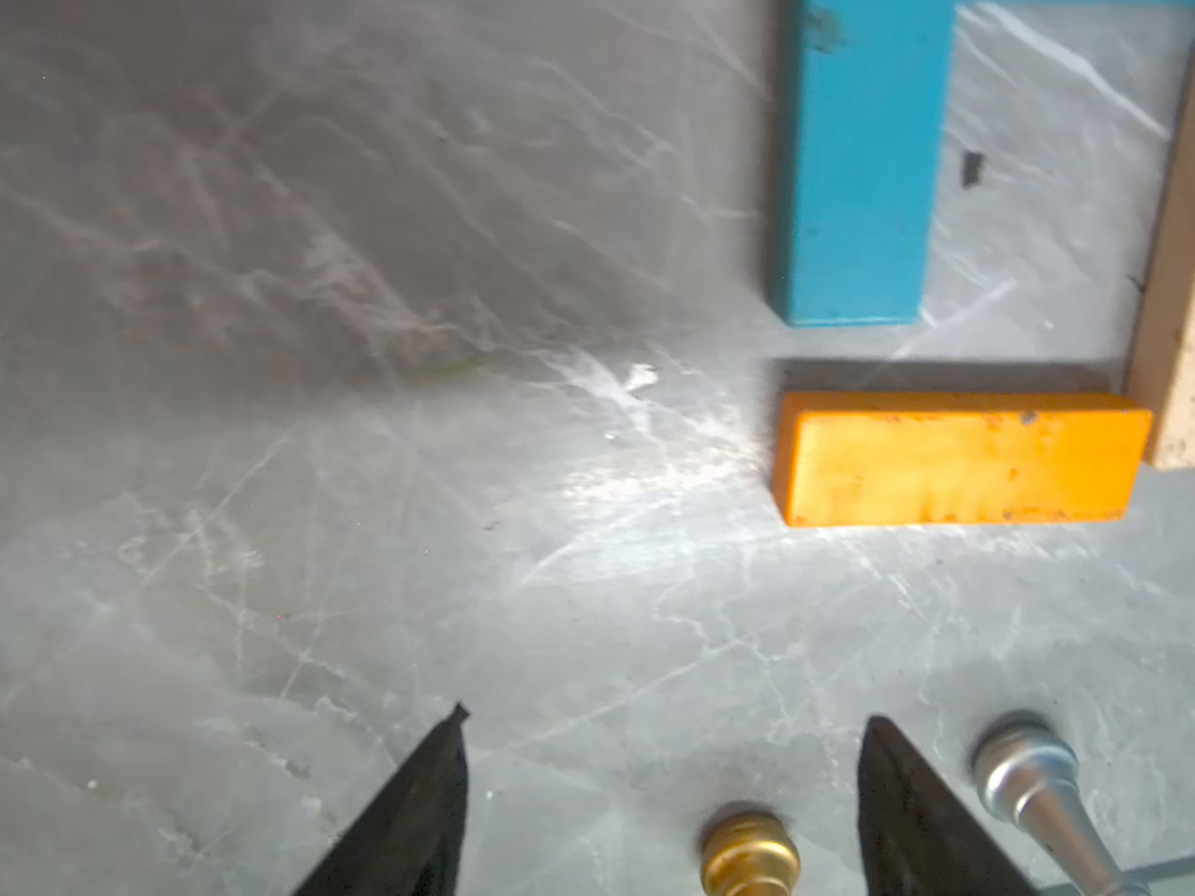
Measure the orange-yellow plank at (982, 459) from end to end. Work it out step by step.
True size: about 9.0 cm
Edge pixels: (777, 459), (1140, 459)
Size in the image = 1140 - 777 = 363 px
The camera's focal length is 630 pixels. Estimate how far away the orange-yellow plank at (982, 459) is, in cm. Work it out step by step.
Depth = focal length * true size / size in the image = 630 * 9.0 / 363 = 15.6 cm
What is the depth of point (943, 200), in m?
0.142
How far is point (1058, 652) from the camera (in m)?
0.188
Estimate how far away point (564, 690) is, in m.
0.174
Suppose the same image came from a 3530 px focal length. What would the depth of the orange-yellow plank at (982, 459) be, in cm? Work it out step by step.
Depth = focal length * true size / size in the image = 3530 * 9.0 / 363 = 87.5 cm
